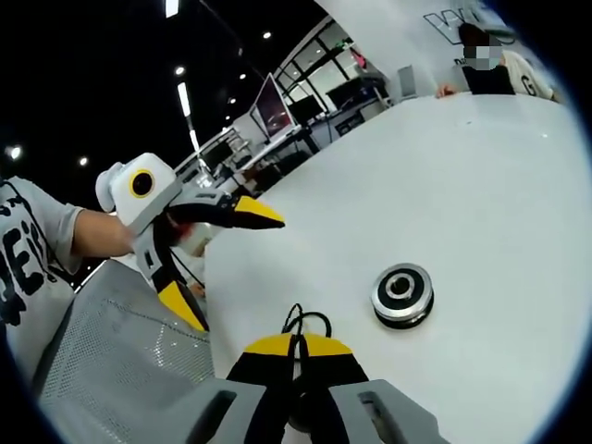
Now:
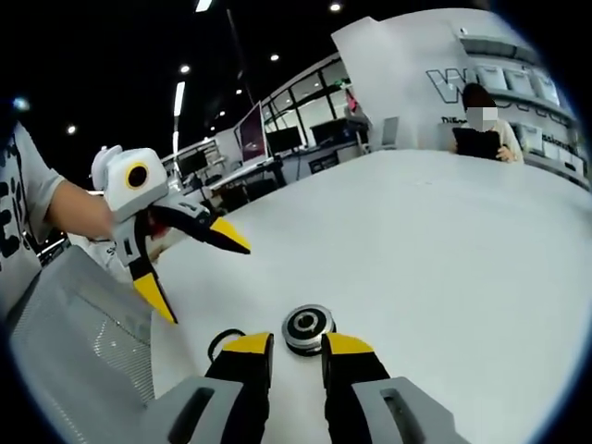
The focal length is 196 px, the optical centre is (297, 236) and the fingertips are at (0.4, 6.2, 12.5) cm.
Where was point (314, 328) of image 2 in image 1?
[411, 294]
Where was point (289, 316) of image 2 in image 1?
[377, 282]
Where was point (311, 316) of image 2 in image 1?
[405, 279]
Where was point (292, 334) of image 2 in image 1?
[385, 304]
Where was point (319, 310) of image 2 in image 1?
[413, 270]
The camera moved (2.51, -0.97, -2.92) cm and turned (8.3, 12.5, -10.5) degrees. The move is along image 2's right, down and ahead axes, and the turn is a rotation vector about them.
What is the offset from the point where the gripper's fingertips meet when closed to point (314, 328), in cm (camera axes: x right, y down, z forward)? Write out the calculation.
Match in image 1: (411, 294)
Lens distortion: too large to triangulate
Estimated depth ≈ 13.6 cm
Right of the camera ≈ 1.2 cm
Down from the camera ≈ 7.0 cm
From the fingertips = (right, down, depth) − fingertips = (1.2, 7.0, 13.6) − (0.4, 6.2, 12.5) = (0.8, 0.8, 1.1) cm
If I closed now, would that point be between the fingertips? maybe
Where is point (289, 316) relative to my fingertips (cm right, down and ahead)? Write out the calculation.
Match in image 1: (377, 282)
Lens distortion: too large to triangulate
Estimated depth ≈ 15.6 cm
Right of the camera ≈ -0.7 cm
Down from the camera ≈ 6.8 cm
From the fingertips = (right, down, depth) − fingertips = (-0.7, 6.8, 15.6) − (0.4, 6.2, 12.5) = (-1.1, 0.6, 3.1) cm
If I closed now, would that point be between the fingertips? no
